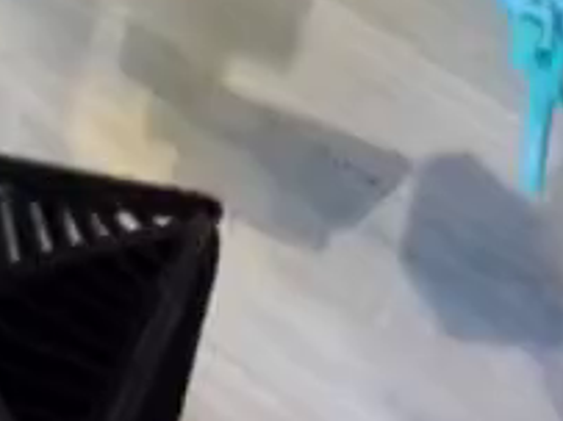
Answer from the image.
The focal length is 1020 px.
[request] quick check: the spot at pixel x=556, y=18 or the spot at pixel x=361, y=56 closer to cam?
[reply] the spot at pixel x=556, y=18
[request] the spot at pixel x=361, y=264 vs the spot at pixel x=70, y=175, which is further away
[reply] the spot at pixel x=361, y=264
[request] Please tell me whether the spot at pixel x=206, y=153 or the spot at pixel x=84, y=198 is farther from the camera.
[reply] the spot at pixel x=206, y=153
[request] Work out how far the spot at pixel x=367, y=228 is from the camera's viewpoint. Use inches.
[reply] 14.0 inches
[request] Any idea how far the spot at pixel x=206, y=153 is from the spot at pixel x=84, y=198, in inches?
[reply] 5.6 inches
